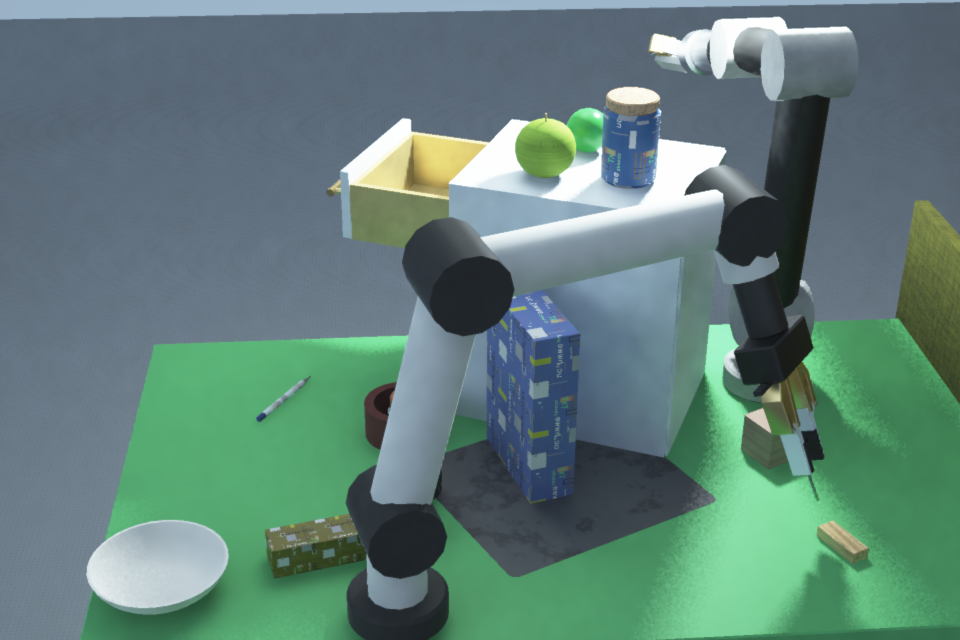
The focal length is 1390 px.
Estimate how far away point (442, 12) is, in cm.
591.3
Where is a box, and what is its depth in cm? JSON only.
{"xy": [534, 395], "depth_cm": 162.9}
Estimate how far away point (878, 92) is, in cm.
505.2
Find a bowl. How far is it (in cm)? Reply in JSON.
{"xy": [157, 566], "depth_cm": 158.9}
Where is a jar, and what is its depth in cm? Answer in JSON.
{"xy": [630, 137], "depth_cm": 167.2}
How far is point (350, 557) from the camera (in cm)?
159.8
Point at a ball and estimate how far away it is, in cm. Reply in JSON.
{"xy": [587, 129], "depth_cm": 177.6}
